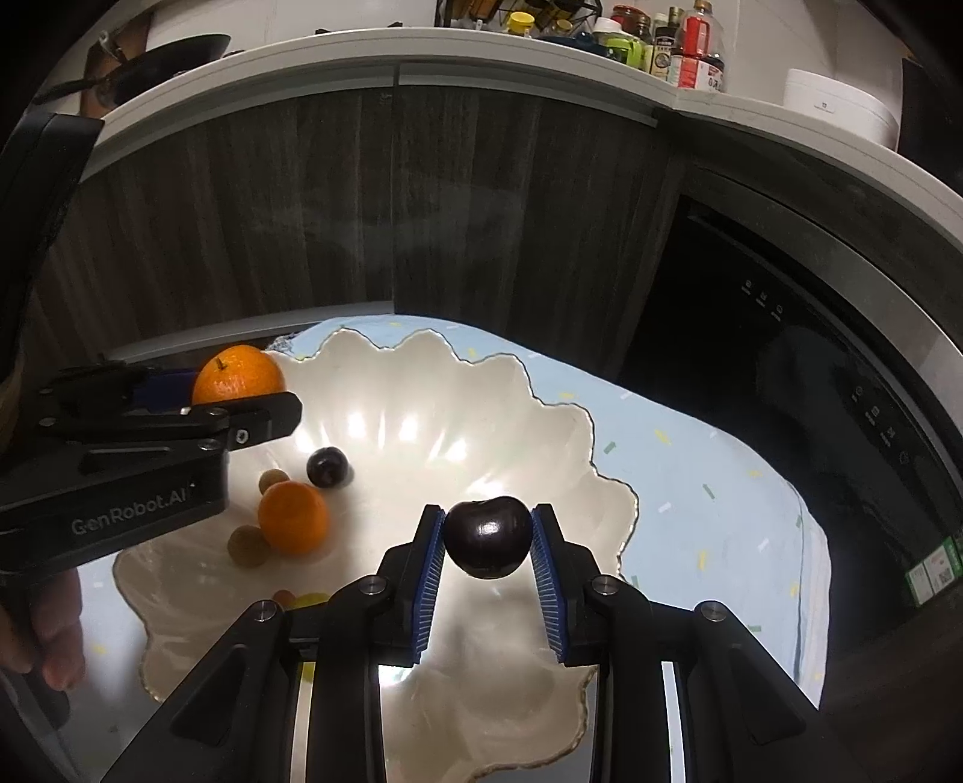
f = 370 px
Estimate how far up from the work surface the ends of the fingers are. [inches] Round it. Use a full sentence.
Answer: To bring its tips level with the work surface, the hand must descend 4 inches.
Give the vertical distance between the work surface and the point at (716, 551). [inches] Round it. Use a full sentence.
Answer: The point at (716, 551) is 0 inches above the work surface.
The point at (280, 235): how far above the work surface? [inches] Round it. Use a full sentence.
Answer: Measured up from the work surface, the point at (280, 235) is at 4 inches.
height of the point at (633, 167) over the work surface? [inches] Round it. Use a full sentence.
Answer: The point at (633, 167) is 7 inches above the work surface.
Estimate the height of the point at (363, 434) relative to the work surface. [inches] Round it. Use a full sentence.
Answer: Measured up from the work surface, the point at (363, 434) is at 1 inch.
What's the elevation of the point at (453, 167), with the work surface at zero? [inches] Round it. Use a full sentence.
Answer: The point at (453, 167) is 6 inches above the work surface.
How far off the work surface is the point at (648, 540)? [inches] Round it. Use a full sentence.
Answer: The point at (648, 540) is 0 inches above the work surface.
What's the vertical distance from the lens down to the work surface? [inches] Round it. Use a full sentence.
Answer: The camera is 9 inches above the work surface.
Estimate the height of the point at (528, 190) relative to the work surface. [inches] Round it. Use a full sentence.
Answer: Relative to the work surface, the height of the point at (528, 190) is 5 inches.
